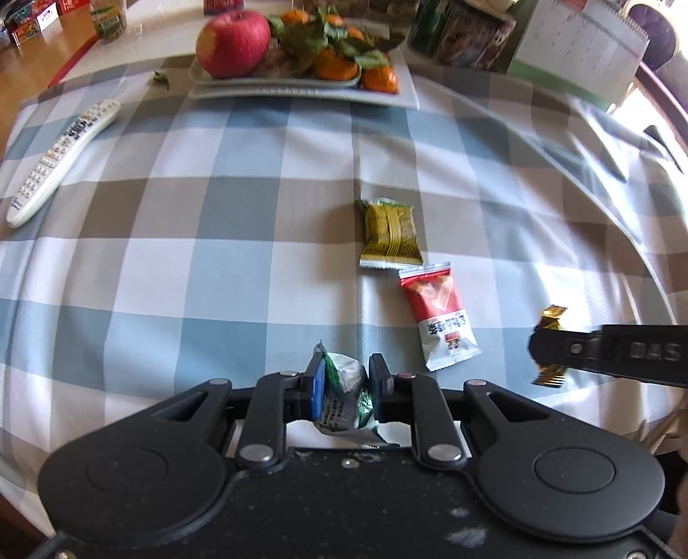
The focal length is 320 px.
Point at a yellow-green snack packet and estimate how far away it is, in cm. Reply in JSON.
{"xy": [389, 232], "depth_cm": 23.7}
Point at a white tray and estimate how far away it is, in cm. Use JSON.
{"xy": [387, 100], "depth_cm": 30.4}
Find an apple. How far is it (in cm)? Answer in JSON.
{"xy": [234, 43], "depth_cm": 22.1}
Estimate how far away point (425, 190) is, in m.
0.293
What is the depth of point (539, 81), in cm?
33.5
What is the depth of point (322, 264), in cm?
24.8
